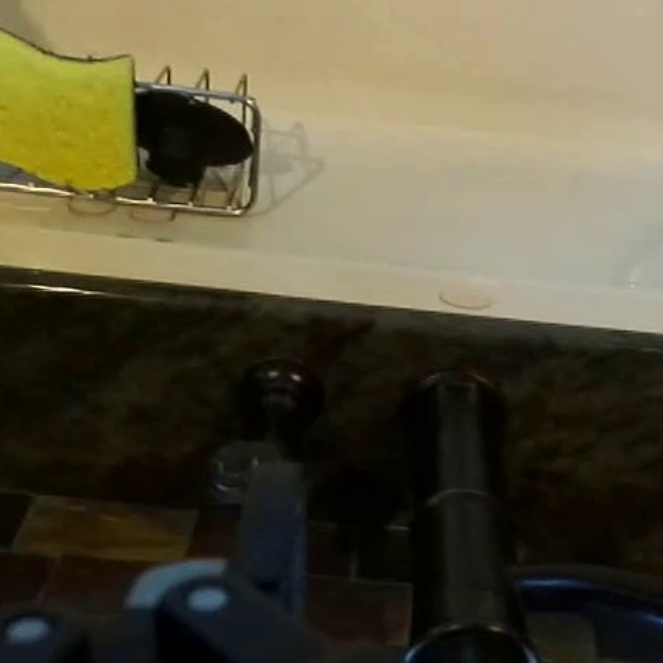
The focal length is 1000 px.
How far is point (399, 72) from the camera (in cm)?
69.3
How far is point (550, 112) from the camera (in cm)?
70.5
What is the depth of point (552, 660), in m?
0.548
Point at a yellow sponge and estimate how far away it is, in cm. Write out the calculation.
Position in the image: (25, 106)
Edges: (12, 163), (35, 47)
Apparent size = sqrt((35 - 12)^2 + (163 - 47)^2) = 118 px
Physical size: about 6.5 cm
Distance from the camera = focal length * physical size / apparent size = 1000 * 6.5 / 118 = 55.1 cm
